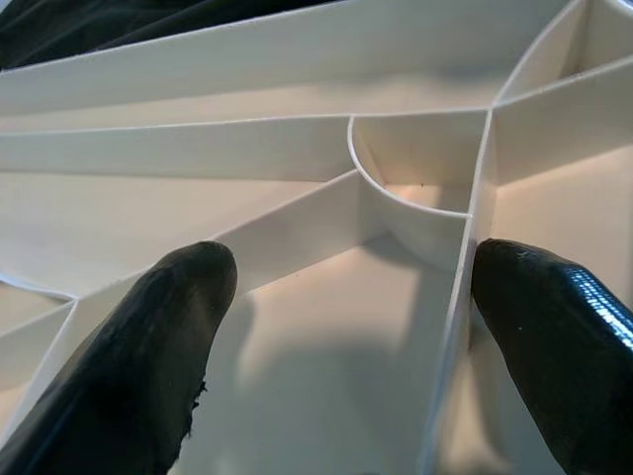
- Assess if the rib @ x=460, y=296 is at a larger distance from the camera than the spot at pixel x=171, y=448.
- Yes.
- How far is the rib @ x=460, y=296 from the spot at pixel x=353, y=268? [centimetres]
- About 4.8 cm, straight-line.
- As seen in the photo, which lies farther from the camera: the spot at pixel x=347, y=376 or the spot at pixel x=438, y=384?
- I think the spot at pixel x=347, y=376.
- please estimate depth for the spot at pixel x=169, y=392
[centimetres]
- The camera is 6.7 cm from the spot at pixel x=169, y=392.
- Need depth of the spot at pixel x=583, y=161 from the camera. [centimetres]
- It's about 11.9 cm away.
- Of the spot at pixel x=353, y=268 and the spot at pixel x=477, y=187, which sits deeper in the scene?
- I'd go with the spot at pixel x=353, y=268.
